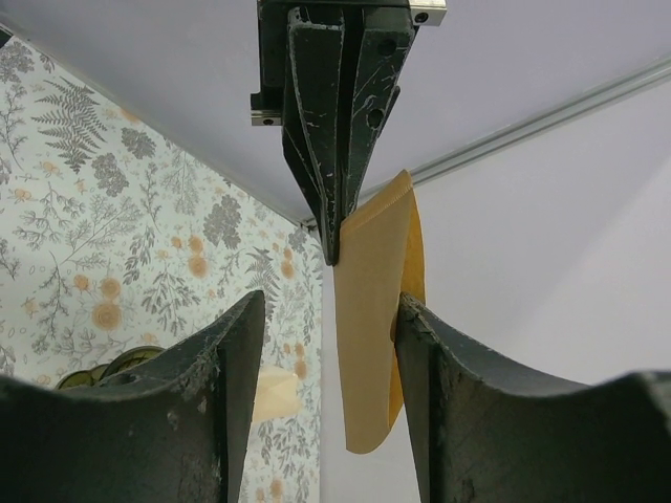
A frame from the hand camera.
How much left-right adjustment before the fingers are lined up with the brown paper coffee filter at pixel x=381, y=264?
Maybe 20mm to the right.

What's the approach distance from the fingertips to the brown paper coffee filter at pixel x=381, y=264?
12mm from the fingertips.

